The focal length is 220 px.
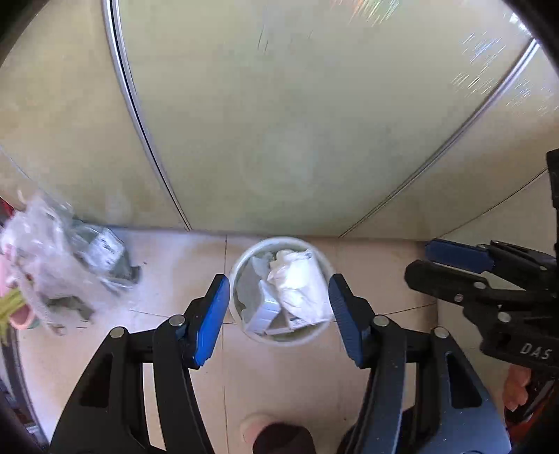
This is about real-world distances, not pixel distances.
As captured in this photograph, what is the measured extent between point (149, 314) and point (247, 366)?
26.2 centimetres

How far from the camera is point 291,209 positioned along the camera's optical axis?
1.241 feet

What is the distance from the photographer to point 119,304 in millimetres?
399

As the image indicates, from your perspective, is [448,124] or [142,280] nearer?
[448,124]

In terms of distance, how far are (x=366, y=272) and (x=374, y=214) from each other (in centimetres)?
20.5

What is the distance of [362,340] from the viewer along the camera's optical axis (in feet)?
0.211

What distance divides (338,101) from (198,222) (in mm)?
367

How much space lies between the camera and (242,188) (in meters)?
0.313

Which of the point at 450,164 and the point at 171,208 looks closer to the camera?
the point at 450,164

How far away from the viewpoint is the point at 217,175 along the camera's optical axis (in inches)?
10.86

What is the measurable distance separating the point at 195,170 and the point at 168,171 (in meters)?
0.040

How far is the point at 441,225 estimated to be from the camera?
1.441 ft

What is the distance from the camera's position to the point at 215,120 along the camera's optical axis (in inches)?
7.26

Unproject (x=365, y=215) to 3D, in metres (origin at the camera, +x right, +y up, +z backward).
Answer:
(0.169, 0.023, -0.400)

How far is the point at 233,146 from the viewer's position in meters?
0.224

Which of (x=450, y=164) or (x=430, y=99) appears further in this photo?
(x=450, y=164)

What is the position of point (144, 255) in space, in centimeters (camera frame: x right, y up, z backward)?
(-33.5, -7.1, -45.5)
